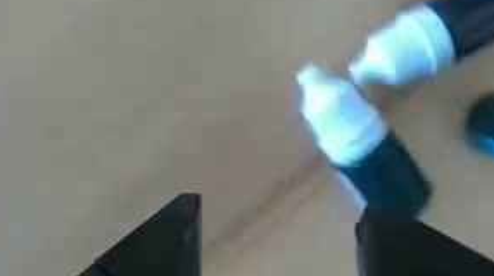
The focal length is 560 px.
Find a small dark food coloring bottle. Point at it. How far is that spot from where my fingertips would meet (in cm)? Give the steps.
Where the fingertips would meet: pixel (286, 221), depth: about 11.0 cm
Small dark food coloring bottle: pixel (446, 26), depth: about 13.0 cm
Forward = object depth - fingertip depth = 13.0 - 11.0 = 2.0 cm
Right of the fingertips: about 3.9 cm
Down from the fingertips: about -4.2 cm
Total distance = sqrt(forward^2 + right^2 + down^2) = sqrt(2.0^2 + 3.9^2 + (-4.2)^2) = 6.1 cm
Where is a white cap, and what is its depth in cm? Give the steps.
Location: (342, 118)
Edges: (297, 75), (369, 152)
Size in pixels = sqrt((369 - 297)^2 + (152 - 75)^2) = 105 px
Real size: about 2.5 cm
Depth = focal length * real size / size in pixels = 560 * 2.5 / 105 = 13.3 cm
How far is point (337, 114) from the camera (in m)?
0.133
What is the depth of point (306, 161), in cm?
13.9
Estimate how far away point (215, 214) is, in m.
0.138
